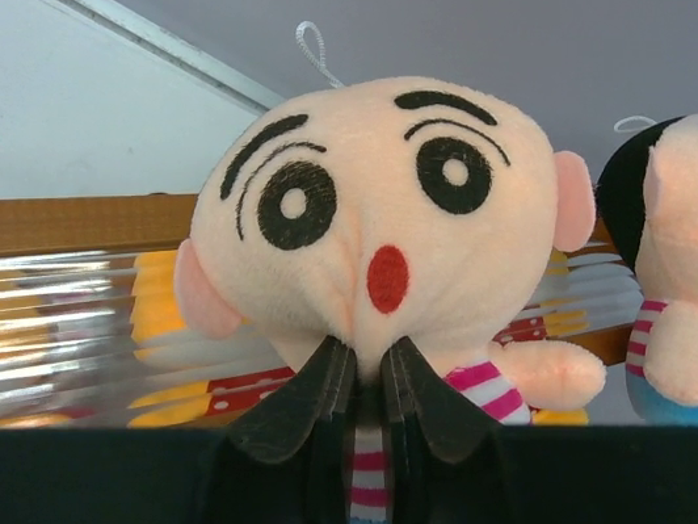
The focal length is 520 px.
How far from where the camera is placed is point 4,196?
0.43m

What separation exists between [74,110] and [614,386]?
0.58 metres

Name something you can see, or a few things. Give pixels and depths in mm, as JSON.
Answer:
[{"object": "shelf", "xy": [71, 226], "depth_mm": 181}, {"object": "peach-faced stuffed toy", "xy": [373, 206], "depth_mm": 123}]

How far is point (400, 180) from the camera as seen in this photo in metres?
0.12

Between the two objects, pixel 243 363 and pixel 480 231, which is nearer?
pixel 480 231

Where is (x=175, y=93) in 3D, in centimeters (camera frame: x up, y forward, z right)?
(16.0, 50.0, -16.6)

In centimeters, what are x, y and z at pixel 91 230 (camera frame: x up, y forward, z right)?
(1.1, 18.4, -9.0)

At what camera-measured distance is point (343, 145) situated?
0.428ft

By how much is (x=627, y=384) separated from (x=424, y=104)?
210 millimetres

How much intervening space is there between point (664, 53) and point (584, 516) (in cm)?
41.9

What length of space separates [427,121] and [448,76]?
34.5 cm

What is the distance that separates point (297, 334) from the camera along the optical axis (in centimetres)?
13.5

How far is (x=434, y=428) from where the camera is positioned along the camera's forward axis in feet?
0.25

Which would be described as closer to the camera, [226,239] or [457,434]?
[457,434]

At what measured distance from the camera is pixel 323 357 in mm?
116

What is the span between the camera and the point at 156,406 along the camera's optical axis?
261mm

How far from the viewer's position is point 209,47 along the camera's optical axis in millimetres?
521

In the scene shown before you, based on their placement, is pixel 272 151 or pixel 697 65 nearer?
pixel 272 151
